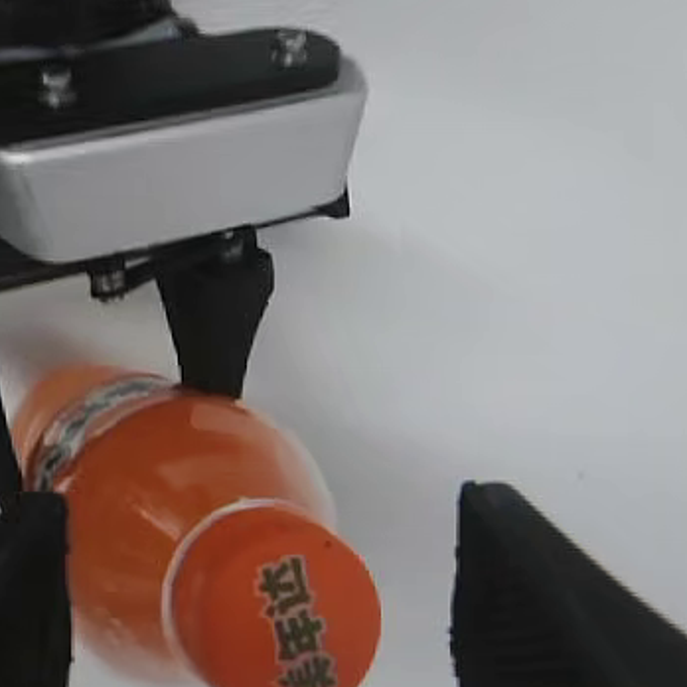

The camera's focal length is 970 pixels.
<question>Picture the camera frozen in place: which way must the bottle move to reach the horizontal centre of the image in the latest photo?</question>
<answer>right</answer>
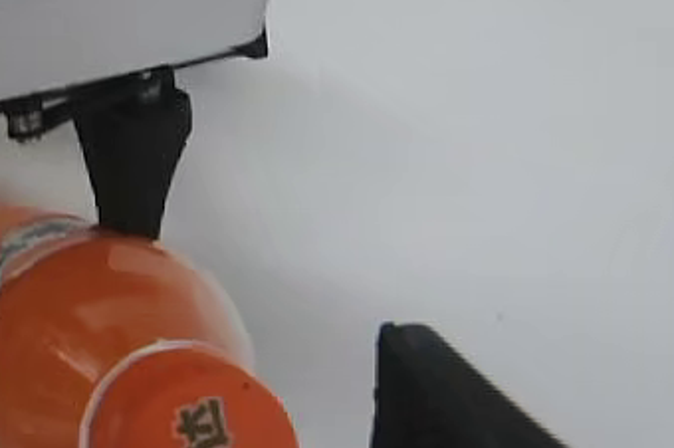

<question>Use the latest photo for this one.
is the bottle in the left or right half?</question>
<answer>left</answer>
